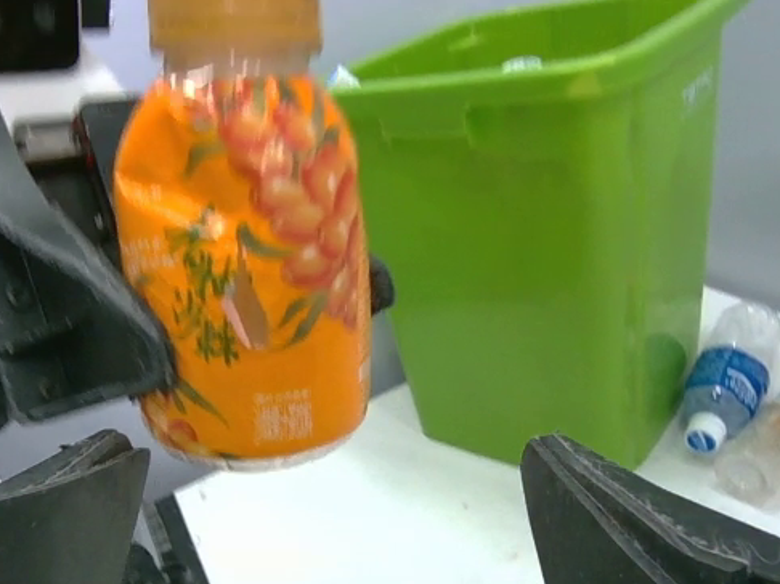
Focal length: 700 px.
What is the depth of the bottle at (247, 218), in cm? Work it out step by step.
Real size ≈ 5.7 cm
Edges: (120, 232), (359, 207)
Apparent size = √((359 − 120)² + (232 − 207)²) = 240 px
Depth = focal length × real size ÷ apparent size = 700 × 5.7 ÷ 240 = 16.6 cm
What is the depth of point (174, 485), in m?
0.827
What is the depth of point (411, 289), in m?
0.643
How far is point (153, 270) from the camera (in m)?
0.162
